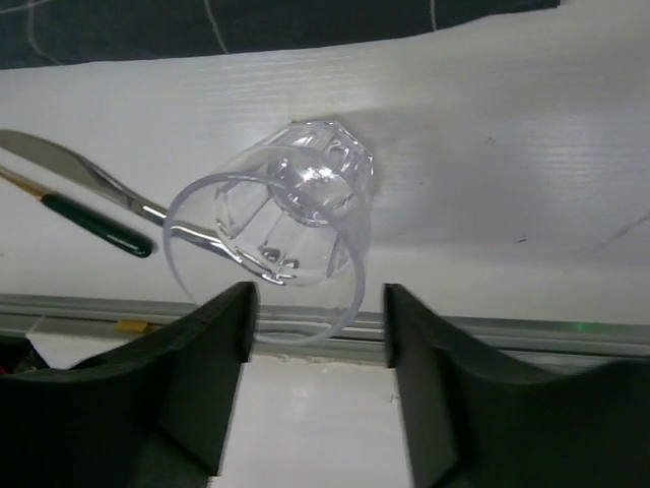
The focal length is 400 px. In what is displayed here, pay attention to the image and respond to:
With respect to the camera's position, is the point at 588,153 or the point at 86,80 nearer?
the point at 588,153

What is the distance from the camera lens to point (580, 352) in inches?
9.93

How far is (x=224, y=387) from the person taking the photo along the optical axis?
0.12 meters

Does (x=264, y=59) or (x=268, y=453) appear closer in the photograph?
(x=264, y=59)

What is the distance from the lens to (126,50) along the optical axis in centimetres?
19.9

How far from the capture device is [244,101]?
211 mm

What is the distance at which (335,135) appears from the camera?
0.689 feet

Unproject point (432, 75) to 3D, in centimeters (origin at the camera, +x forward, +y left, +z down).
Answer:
(18.3, -4.5, -7.6)

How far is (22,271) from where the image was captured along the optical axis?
0.35 metres

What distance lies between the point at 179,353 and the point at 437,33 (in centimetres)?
16.5

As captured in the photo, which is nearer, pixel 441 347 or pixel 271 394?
pixel 441 347

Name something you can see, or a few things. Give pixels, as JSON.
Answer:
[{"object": "glass", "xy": [295, 218]}]

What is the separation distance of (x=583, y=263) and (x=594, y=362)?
7.8 cm

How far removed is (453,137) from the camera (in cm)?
19.7

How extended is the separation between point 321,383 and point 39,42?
28.6 centimetres

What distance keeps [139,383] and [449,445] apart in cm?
5.5

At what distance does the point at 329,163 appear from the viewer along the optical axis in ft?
0.71

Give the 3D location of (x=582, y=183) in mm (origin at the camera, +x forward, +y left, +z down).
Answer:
(194, -122, -28)
